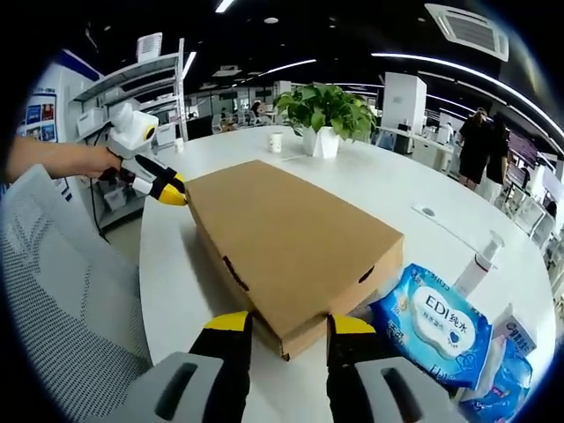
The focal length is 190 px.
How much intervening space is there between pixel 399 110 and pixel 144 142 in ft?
18.82

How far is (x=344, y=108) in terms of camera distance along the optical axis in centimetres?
52.6

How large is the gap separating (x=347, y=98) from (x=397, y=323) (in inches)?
26.55

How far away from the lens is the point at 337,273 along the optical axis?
12.4cm

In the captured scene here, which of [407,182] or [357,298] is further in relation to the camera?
[407,182]

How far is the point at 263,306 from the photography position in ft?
0.34

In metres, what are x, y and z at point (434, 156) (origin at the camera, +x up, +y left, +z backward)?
(1.100, -2.277, -2.088)

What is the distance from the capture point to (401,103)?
3602mm

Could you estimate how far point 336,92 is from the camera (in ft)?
1.63

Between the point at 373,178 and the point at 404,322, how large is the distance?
1.596ft

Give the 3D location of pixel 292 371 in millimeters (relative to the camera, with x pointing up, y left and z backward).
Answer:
(-142, -3, -143)

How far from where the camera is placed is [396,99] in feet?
11.95

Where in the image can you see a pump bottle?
[480, 260]

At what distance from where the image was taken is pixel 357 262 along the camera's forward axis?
131 millimetres

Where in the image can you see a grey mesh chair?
[53,291]

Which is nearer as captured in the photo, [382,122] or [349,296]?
[349,296]

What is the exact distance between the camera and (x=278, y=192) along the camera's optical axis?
21.7 centimetres

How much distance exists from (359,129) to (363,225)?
0.54 m

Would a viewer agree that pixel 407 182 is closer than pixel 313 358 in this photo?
No
